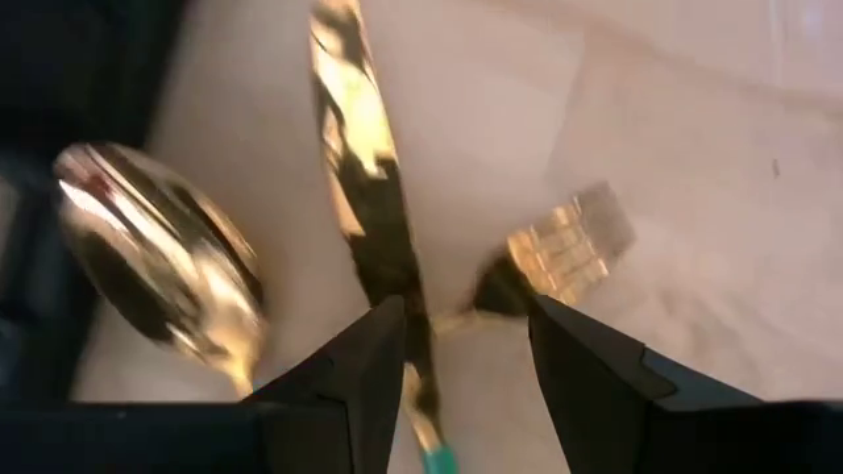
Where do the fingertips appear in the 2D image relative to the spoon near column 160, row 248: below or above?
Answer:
Below
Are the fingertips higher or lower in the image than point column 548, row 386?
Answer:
Higher
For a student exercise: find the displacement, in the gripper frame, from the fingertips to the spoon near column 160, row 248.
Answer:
7.9 centimetres to the left, 1.6 centimetres up, 0.5 centimetres forward
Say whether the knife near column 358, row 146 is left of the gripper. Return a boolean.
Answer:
True
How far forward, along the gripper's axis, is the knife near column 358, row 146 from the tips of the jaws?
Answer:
~3.5 centimetres
